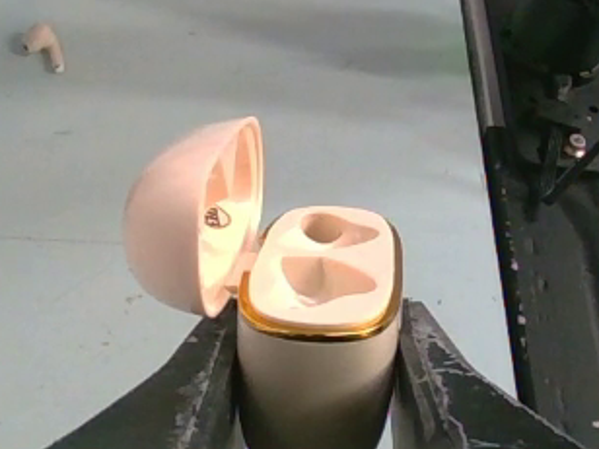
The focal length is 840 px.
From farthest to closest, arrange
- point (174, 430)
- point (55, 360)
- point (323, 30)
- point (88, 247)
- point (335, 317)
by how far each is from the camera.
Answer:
point (323, 30), point (88, 247), point (55, 360), point (335, 317), point (174, 430)

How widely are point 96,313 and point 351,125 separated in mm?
181

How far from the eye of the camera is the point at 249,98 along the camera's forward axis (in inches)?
18.75

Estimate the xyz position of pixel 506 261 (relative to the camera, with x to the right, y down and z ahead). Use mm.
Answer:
(110, 20, 441)

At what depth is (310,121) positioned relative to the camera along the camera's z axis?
475 mm

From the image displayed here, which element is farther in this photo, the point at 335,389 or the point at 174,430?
the point at 335,389

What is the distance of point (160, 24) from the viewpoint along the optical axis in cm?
49.9

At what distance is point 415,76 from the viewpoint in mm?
511

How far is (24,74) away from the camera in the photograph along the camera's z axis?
1.504 feet

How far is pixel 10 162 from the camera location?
42.5cm

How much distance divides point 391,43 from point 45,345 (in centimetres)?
28.2

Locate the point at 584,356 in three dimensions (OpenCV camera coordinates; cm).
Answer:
(14.2, 6.6, 41.1)

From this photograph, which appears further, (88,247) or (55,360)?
(88,247)

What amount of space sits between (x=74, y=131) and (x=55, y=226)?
0.06 metres

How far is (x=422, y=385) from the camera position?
0.10 meters

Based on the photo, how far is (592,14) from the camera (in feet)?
1.52

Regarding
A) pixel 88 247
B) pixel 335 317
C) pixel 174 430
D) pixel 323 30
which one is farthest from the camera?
pixel 323 30

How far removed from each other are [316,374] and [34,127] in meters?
0.36

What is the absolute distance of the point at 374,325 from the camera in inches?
4.33

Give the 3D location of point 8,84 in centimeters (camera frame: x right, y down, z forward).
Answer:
(-15.5, -7.5, 45.3)

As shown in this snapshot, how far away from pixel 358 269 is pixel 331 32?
16.70 inches

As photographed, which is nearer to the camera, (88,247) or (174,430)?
(174,430)

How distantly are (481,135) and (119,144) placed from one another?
21.3 cm
